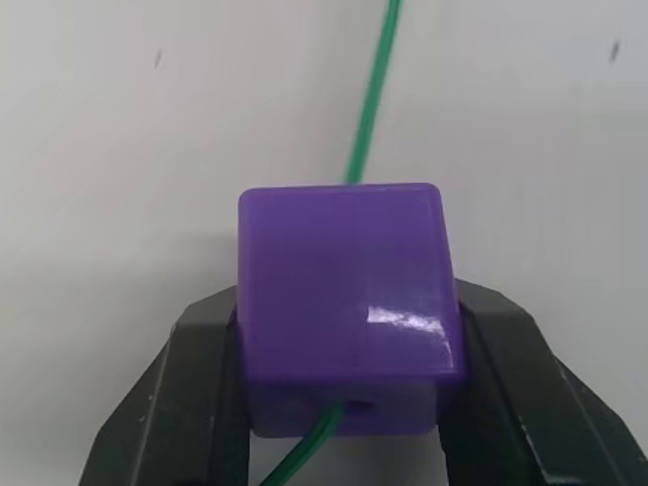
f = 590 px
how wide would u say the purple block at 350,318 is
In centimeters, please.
2.9cm
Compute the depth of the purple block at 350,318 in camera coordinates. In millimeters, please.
75mm
